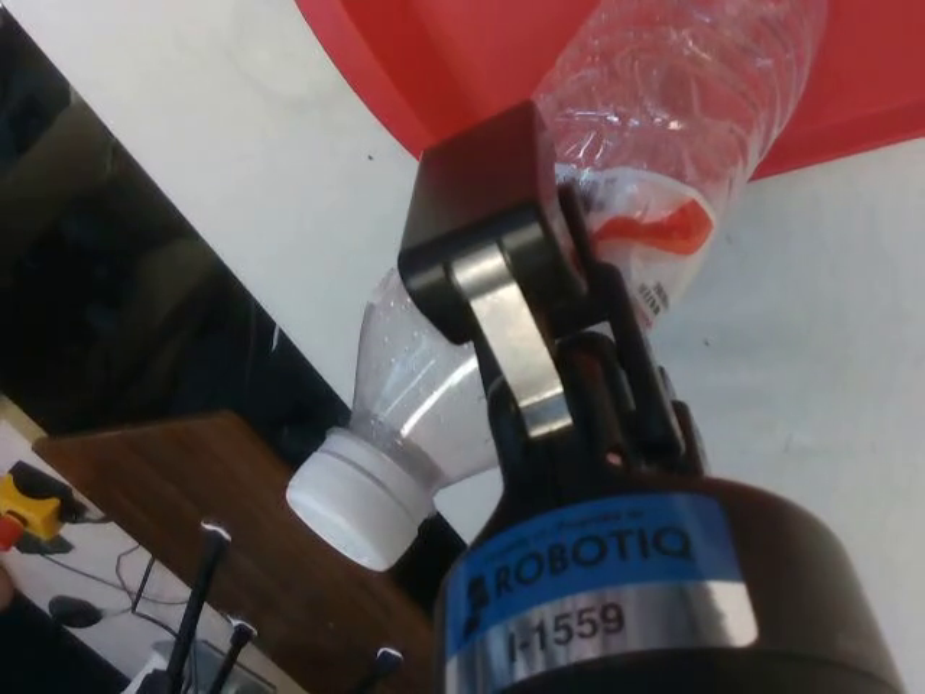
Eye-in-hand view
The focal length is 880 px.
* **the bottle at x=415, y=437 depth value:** 10 inches
